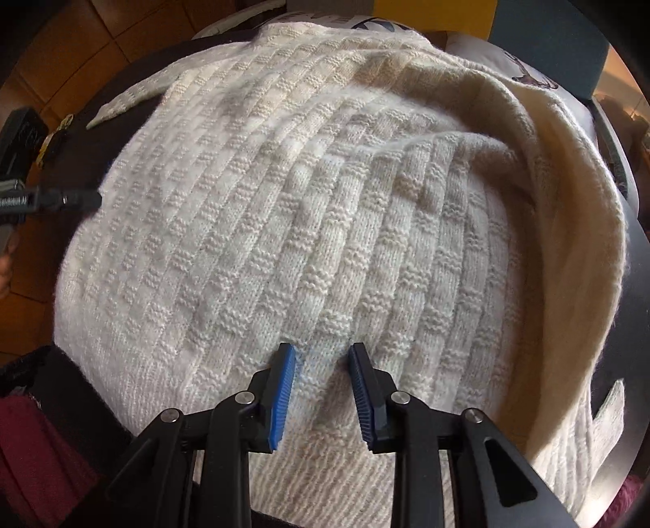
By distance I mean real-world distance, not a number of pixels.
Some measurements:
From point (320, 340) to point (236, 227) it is 3 in.
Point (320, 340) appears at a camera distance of 5 in.
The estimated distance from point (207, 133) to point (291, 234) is 5 in.
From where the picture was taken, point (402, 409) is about 3 in away.
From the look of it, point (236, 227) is 5 in from the camera.
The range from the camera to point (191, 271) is 5 in.
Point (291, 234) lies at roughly 5 in from the camera.
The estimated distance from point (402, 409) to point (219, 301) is 4 in.
